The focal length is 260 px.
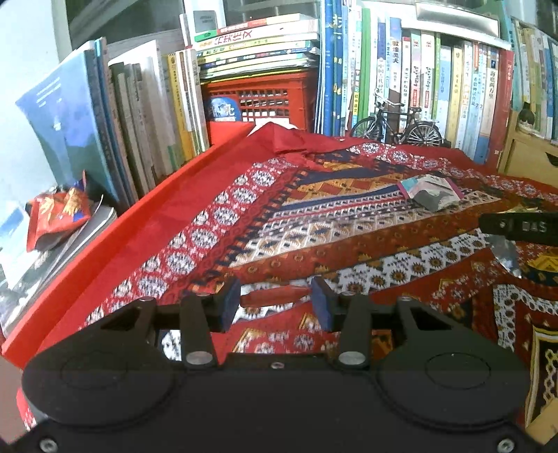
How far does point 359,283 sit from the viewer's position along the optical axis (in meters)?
0.21

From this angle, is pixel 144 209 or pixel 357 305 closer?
pixel 357 305

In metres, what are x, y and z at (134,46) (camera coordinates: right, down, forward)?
(-0.333, -0.404, 0.441)

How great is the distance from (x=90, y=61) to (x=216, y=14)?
1.811 ft

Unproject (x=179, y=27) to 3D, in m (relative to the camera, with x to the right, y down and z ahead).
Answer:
(-0.272, -0.537, 0.544)

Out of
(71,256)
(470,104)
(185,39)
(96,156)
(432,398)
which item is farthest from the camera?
(185,39)

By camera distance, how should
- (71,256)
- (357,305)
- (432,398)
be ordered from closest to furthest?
(432,398), (357,305), (71,256)

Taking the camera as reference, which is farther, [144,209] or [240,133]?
[240,133]

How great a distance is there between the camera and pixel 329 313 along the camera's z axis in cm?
9.1

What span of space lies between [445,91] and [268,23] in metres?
0.34

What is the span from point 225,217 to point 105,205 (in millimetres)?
157

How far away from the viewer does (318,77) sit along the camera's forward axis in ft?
1.32

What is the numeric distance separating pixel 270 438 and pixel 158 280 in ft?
0.71

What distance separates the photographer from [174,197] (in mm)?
304

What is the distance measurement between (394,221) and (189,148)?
0.39 m

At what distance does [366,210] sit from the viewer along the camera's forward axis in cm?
29.0

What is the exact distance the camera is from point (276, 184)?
0.34m

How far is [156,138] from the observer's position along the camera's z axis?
0.39 m

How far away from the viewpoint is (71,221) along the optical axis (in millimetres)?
222

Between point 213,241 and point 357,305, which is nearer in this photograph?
point 357,305

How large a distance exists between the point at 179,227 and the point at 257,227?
0.09 metres

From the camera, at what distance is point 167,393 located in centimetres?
4.5

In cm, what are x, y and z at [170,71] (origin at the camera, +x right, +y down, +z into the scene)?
(-18.7, -26.1, 37.6)
